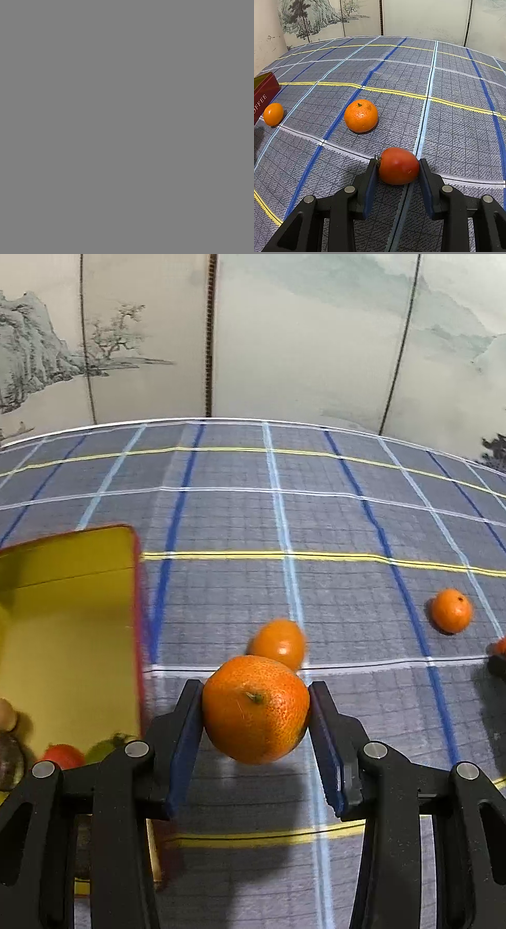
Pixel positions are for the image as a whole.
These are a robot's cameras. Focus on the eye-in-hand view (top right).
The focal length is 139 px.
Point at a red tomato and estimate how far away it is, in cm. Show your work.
Position in the image: (398, 166)
Edge pixels: (379, 165), (419, 165)
Span in pixels = 419 − 379 = 40 px
Real span ≈ 3.1 cm
Distance = focal length × real span / span in pixels = 139 × 3.1 / 40 = 10.8 cm
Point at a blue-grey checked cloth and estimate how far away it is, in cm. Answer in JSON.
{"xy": [455, 109], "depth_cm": 17.7}
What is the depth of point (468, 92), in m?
0.204
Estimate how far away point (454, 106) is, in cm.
18.1
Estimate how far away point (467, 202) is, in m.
0.066
